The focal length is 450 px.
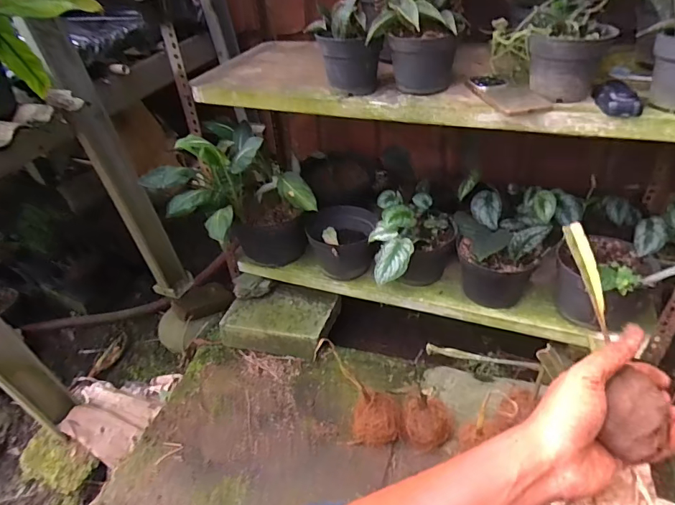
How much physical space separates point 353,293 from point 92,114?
28.22 inches

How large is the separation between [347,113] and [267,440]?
0.69 meters

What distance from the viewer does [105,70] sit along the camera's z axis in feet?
3.41

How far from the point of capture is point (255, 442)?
95.1 cm

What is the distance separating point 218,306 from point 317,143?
1.939 ft

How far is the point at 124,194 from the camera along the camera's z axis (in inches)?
45.62

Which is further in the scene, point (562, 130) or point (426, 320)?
point (426, 320)

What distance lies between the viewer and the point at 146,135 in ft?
4.13

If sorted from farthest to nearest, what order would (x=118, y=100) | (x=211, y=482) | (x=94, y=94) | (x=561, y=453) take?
(x=118, y=100) > (x=94, y=94) > (x=211, y=482) > (x=561, y=453)

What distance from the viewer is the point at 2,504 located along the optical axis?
928 millimetres

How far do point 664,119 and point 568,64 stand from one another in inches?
6.09

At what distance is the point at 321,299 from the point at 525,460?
87.3 centimetres

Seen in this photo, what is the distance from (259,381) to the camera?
1069 millimetres

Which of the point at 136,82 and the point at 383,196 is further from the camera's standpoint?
the point at 136,82

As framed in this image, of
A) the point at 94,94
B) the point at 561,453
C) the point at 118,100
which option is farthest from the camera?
the point at 118,100

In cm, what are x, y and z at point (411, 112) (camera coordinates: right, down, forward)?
(12.8, -24.2, 77.0)

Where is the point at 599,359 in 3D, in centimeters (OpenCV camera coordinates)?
(20.7, 8.5, 35.4)

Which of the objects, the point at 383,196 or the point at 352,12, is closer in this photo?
the point at 352,12

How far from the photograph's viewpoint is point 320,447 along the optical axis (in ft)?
3.05

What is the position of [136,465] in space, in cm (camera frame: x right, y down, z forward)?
(-41.7, 44.3, 93.0)

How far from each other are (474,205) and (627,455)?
2.374ft

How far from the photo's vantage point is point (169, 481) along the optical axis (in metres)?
0.89

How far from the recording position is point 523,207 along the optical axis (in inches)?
40.51
